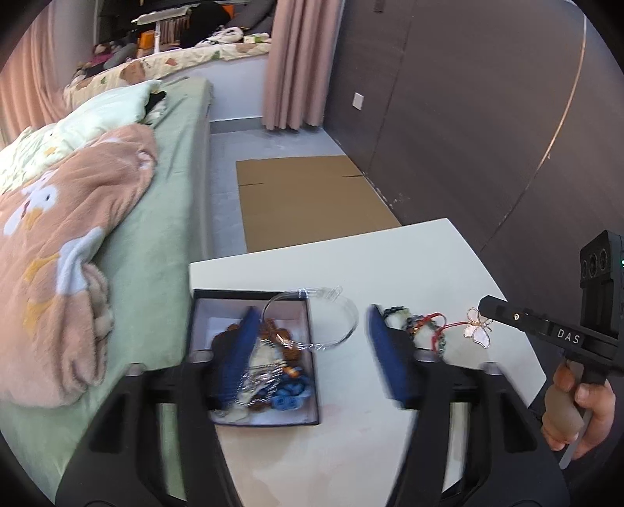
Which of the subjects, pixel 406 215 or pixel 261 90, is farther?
pixel 261 90

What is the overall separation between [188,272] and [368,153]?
1178 mm

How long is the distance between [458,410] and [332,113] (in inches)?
67.81

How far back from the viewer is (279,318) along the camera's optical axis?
239mm

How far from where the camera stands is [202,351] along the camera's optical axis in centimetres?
8.1

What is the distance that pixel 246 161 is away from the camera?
4.145 ft

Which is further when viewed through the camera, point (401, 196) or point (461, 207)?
point (401, 196)

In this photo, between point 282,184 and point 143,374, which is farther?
point 282,184

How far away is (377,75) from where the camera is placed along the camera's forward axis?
37.67 inches

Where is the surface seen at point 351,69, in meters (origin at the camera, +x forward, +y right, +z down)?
(1.134, 0.233, -1.092)

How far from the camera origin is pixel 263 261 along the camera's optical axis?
300mm

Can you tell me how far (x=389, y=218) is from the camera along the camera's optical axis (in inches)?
43.02

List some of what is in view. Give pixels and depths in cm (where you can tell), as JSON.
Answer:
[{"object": "white table", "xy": [390, 265], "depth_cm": 32.5}, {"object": "dark wall", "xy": [468, 97], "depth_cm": 56.5}, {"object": "dark jewelry box", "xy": [203, 351], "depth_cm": 8.1}, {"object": "pink butterfly brooch", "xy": [477, 327], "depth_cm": 17.5}, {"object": "silver bangle", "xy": [312, 323]}]

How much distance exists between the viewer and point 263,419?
6.89 inches

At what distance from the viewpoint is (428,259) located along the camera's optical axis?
0.342 metres

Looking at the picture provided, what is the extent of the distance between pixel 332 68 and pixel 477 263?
1621 mm

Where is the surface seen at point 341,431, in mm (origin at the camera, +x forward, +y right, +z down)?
(183, 28, 176)

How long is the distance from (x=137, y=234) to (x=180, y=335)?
0.189 metres
